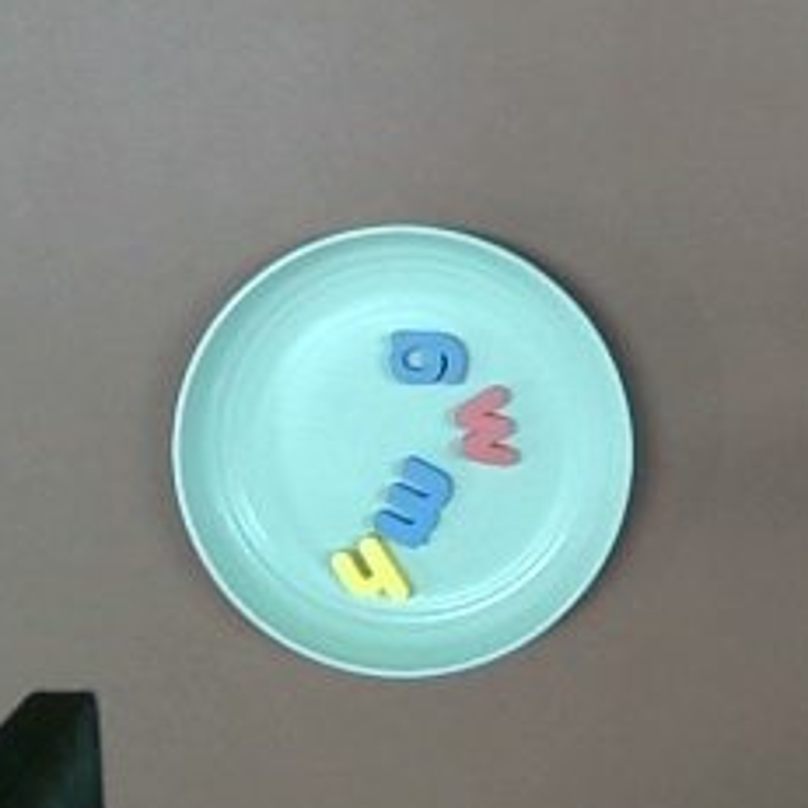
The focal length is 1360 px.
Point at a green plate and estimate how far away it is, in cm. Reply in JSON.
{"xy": [278, 424], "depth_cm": 60.6}
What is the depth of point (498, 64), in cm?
60.2
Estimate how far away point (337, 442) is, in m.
0.61
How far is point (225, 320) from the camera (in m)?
0.58
